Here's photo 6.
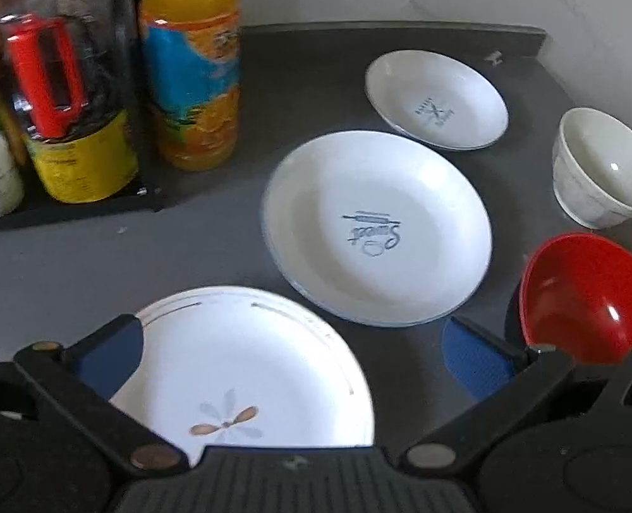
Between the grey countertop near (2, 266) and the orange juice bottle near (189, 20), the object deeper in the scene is the grey countertop.
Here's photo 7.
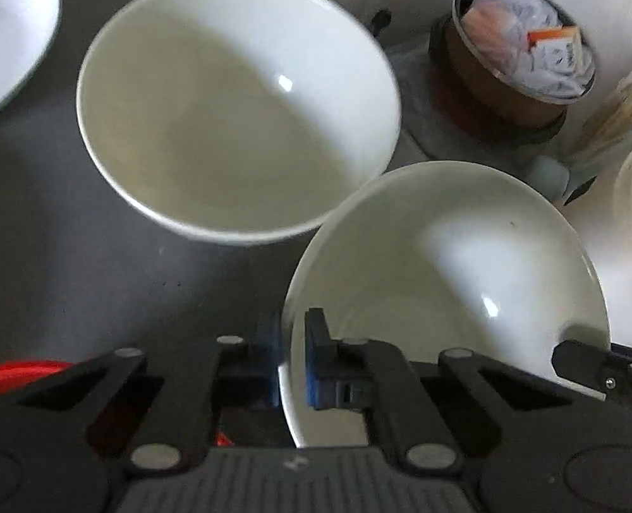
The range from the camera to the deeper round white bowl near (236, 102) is 10.9 in.
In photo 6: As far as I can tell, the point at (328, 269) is 15.6 in from the camera.
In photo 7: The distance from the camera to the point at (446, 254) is 8.3 in.
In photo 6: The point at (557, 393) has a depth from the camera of 3.3 in.
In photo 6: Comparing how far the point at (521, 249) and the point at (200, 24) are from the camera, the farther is the point at (521, 249).
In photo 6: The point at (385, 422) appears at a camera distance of 13.4 in.
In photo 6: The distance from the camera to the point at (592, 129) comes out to 19.0 in.
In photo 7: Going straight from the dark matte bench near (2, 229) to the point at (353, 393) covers 8.9 in.
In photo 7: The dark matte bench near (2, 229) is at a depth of 8.8 in.
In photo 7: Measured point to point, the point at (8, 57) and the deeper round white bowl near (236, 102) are 6.5 in apart.
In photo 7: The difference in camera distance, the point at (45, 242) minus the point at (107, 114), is 1.2 in.
